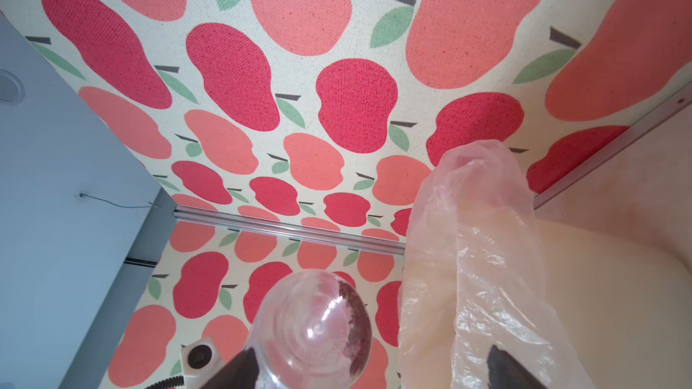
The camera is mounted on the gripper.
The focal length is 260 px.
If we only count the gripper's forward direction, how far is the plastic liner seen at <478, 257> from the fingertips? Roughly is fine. The plastic liner seen at <478, 257> is 11 cm ahead.
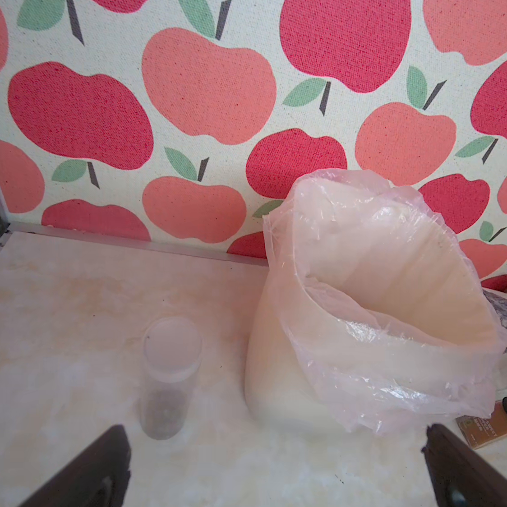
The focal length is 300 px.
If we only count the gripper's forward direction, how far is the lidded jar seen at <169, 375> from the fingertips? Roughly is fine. The lidded jar seen at <169, 375> is 13 cm ahead.
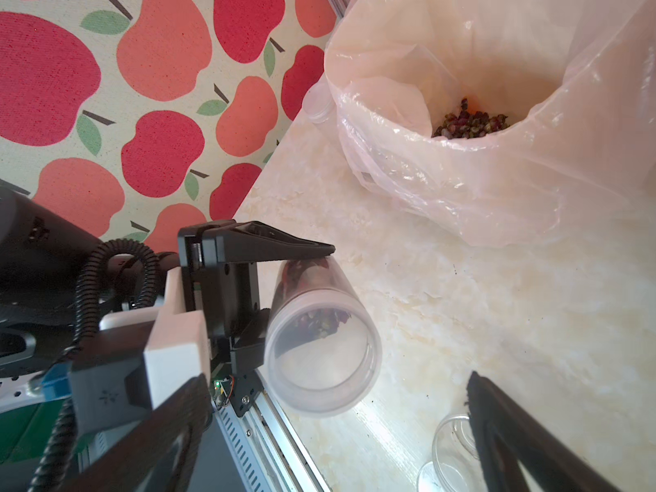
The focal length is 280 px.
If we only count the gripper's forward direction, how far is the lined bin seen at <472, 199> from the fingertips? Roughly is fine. The lined bin seen at <472, 199> is 12 cm ahead.
